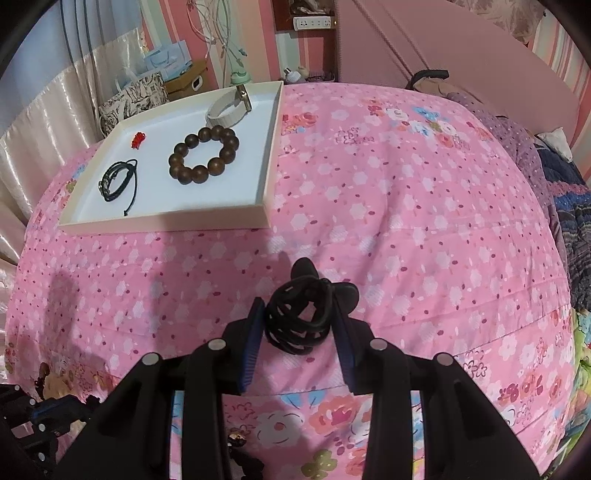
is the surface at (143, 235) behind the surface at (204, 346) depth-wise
yes

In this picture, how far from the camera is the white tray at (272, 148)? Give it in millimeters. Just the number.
199

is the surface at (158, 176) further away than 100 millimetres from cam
yes

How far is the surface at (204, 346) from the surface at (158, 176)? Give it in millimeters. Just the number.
256

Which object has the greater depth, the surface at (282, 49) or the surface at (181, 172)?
surface at (282, 49)

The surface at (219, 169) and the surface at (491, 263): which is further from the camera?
surface at (219, 169)

